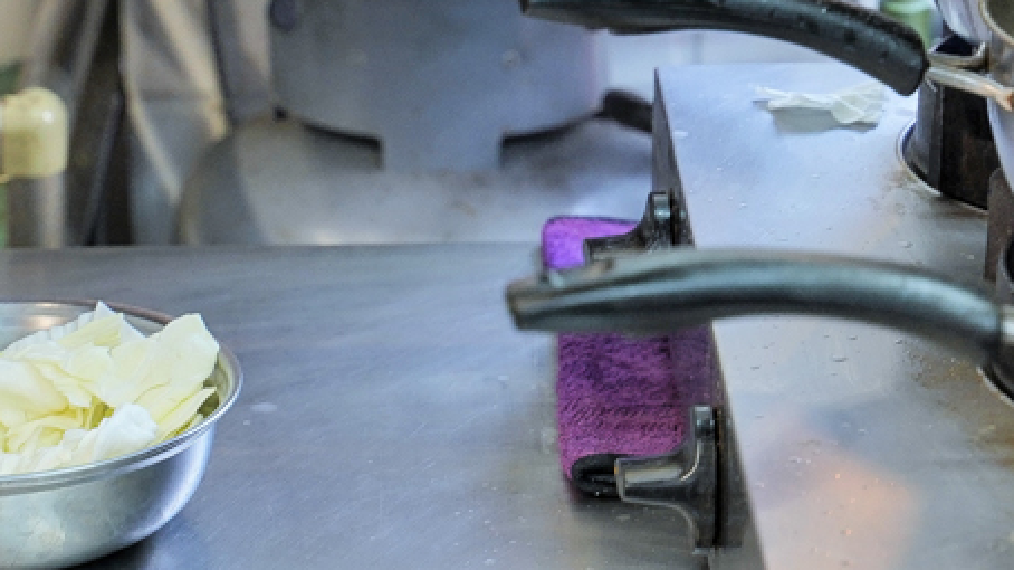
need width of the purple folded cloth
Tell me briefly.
A gripper closing on the purple folded cloth needs an opening of about 5.9 cm.
